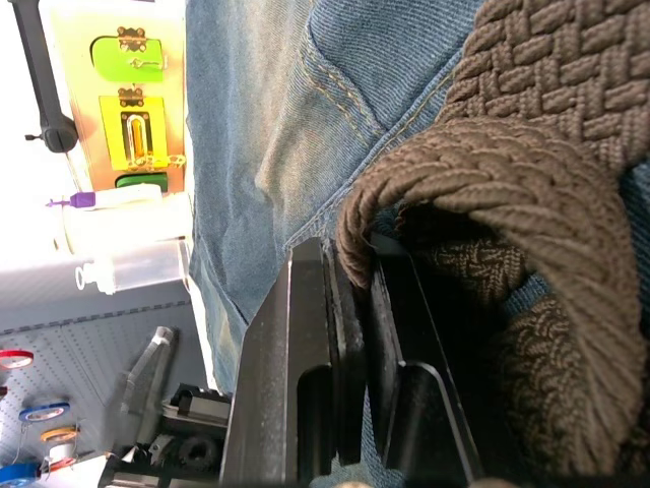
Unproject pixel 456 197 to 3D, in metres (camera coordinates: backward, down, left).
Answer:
(-0.060, -0.006, -0.020)

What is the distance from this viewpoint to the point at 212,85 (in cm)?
25.8

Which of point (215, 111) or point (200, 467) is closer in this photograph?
point (200, 467)

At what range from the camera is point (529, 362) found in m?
0.066

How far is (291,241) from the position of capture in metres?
0.168

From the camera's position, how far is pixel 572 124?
6.3cm

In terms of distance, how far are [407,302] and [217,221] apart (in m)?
0.225

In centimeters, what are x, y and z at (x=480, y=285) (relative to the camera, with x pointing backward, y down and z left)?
(-7.5, 0.9, -2.9)

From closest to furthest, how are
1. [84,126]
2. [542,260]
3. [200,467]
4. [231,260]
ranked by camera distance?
[542,260]
[200,467]
[231,260]
[84,126]

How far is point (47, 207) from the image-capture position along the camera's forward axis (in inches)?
20.36

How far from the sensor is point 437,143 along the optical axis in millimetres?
66

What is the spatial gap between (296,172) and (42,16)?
1.422 ft

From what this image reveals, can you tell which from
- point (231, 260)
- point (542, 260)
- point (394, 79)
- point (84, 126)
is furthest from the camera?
point (84, 126)

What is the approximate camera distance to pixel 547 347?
2.54 inches

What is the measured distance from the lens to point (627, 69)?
58mm

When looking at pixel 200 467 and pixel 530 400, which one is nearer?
pixel 530 400

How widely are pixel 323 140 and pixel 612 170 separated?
83mm

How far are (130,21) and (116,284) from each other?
373mm

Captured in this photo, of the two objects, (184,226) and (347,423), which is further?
(184,226)

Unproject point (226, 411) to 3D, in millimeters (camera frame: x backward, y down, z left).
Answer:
(-206, 90, 51)

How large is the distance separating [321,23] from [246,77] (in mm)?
109

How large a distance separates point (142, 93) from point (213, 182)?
0.927 feet

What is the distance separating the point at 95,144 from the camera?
19.85 inches
